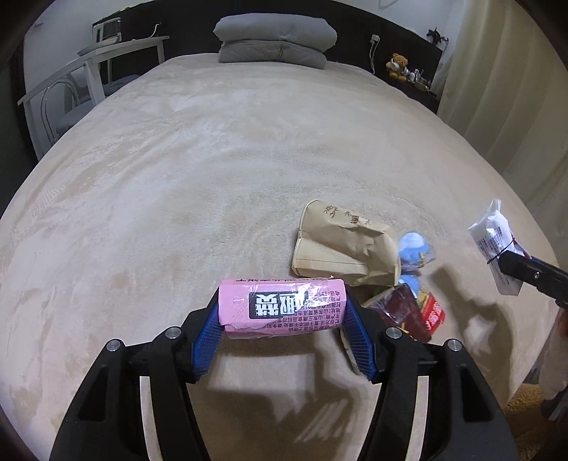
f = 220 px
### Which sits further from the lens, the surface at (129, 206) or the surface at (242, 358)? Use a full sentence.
Of the surface at (242, 358) and the surface at (129, 206), the camera is farther from the surface at (129, 206).

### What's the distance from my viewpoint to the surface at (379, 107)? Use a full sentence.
The surface at (379, 107) appears at a camera distance of 55.3 cm.

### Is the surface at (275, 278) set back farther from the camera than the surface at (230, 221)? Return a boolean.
False

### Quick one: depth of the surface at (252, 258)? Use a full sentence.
In camera coordinates, the surface at (252, 258) has a depth of 18.3 cm.

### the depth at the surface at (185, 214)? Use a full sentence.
The camera's distance to the surface at (185, 214) comes out to 19.7 cm.

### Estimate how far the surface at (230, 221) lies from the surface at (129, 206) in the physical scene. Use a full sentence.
The Euclidean distance from the surface at (129, 206) to the surface at (230, 221) measures 11.9 cm.

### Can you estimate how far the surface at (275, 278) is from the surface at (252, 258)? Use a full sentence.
The surface at (252, 258) and the surface at (275, 278) sit about 2.6 cm from each other.

